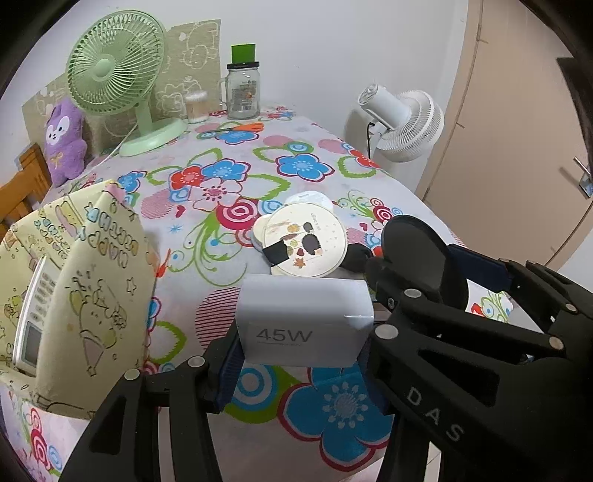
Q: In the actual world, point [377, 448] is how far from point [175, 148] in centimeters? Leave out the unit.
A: 50.1
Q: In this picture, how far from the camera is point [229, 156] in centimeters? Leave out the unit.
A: 31.8
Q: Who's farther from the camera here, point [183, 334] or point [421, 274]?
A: point [183, 334]
